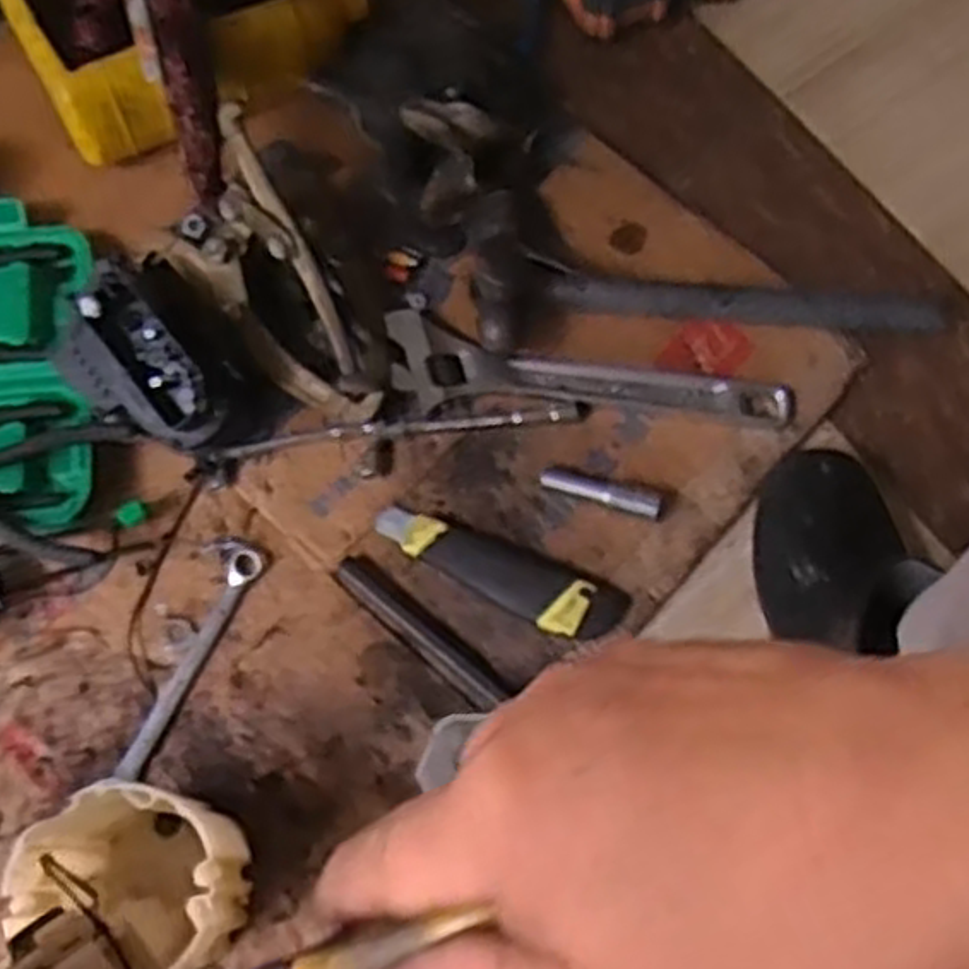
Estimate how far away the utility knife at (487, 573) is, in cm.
72.8
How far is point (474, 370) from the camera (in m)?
0.757
